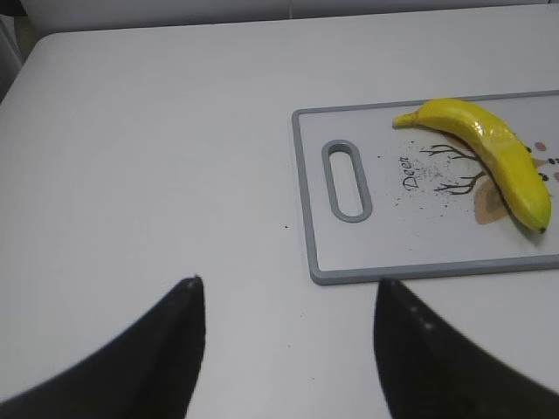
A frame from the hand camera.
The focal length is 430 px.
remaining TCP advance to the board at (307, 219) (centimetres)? 27.5
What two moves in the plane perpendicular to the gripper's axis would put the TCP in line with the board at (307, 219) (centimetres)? right 2.0 / down 9.2
